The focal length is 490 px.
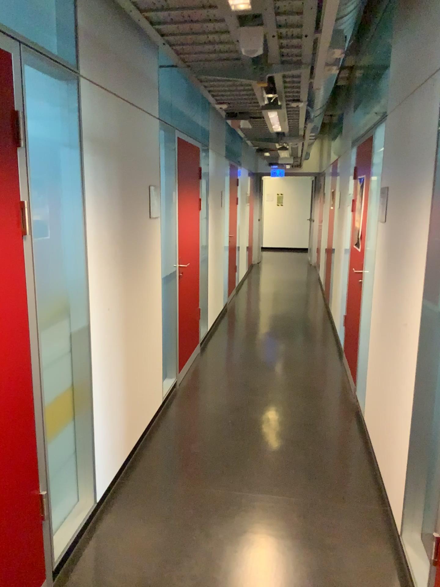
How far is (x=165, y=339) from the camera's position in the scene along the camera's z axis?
401 centimetres

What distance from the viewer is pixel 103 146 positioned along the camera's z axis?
2.43 m

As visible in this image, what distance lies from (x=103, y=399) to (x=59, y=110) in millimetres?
1460

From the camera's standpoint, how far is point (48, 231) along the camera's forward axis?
2.19m

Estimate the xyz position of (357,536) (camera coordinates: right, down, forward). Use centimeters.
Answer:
(68, 122, 238)

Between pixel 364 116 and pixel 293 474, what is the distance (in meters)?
2.66

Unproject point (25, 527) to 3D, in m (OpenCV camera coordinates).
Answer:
(-0.73, 0.90, 1.82)

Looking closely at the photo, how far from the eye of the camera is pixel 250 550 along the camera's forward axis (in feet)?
7.51

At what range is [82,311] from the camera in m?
2.26

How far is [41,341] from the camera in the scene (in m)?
2.08

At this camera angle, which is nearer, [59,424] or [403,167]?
[59,424]

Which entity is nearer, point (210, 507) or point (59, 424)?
point (59, 424)

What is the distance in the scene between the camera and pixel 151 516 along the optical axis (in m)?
2.52

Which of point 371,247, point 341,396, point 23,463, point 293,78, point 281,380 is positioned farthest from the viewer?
point 281,380

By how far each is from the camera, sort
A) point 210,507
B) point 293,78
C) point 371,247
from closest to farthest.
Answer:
1. point 210,507
2. point 293,78
3. point 371,247

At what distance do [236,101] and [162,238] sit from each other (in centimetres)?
116

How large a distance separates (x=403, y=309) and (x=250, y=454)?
145 cm

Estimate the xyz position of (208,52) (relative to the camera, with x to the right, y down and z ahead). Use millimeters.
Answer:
(-51, -1124, 2334)

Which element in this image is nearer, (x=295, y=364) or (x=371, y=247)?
(x=371, y=247)

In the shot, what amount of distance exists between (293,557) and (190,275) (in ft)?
9.72

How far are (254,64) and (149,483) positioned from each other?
7.82 feet

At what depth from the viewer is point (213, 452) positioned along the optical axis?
317cm

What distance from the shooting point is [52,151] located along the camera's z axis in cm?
215
